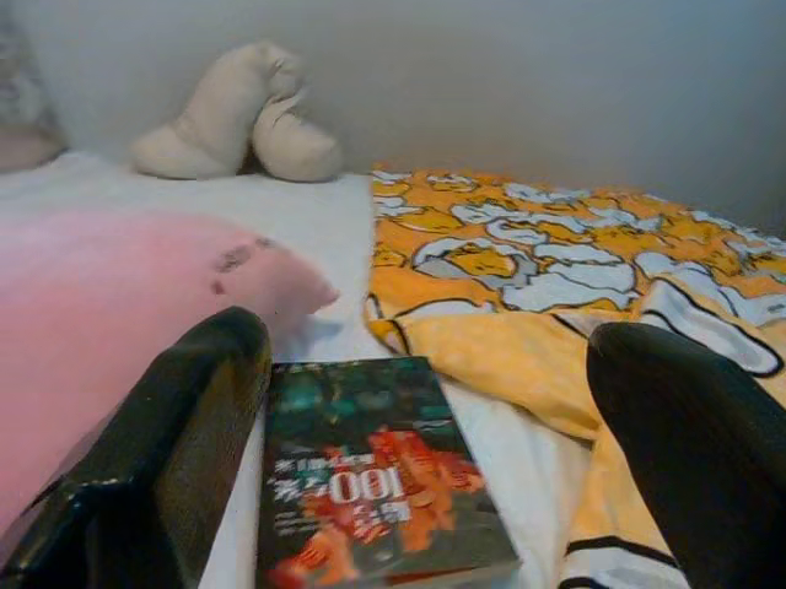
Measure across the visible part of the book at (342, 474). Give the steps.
True size ≈ 13.9 cm
Edge pixels: (263, 477), (478, 469)
Apparent size = sqrt((478 - 263)^2 + (477 - 469)^2) = 215 px
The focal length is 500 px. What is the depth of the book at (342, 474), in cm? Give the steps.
Distance from the camera = focal length * true size / apparent size = 500 * 13.9 / 215 = 32.3 cm
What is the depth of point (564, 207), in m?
1.11
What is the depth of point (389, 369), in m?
0.43
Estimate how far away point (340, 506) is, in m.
0.30
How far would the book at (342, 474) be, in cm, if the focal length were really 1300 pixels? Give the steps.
Distance from the camera = focal length * true size / apparent size = 1300 * 13.9 / 215 = 84.0 cm
